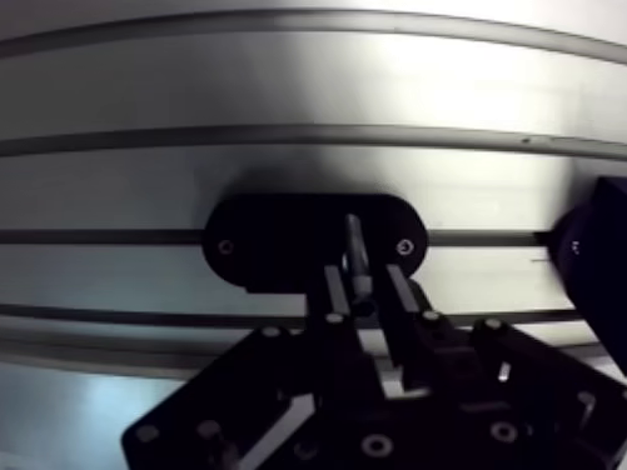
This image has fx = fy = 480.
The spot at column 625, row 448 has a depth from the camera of 0.095 m.
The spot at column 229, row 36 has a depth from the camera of 0.184 m.
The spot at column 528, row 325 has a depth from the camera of 0.257 m.
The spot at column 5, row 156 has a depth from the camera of 0.202 m.
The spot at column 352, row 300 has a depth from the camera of 0.171 m.
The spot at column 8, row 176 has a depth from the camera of 0.207 m.
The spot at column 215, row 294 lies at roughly 0.240 m from the camera.
